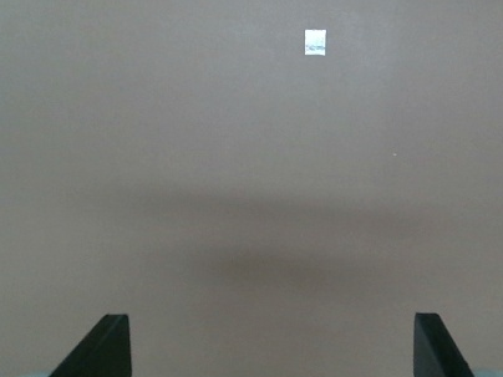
Find the gripper displacement, left-right and up-down in the camera view, that aligns it with the small white tag at (314, 36). (in inches) Roughly is fine. Leave out the unit. Positive means right and up. [1, 6]
Along the tool's pointing axis, how far past the tip is the small white tag at (314, 36) in inches? Roughly is fine. Leave out the unit. 16
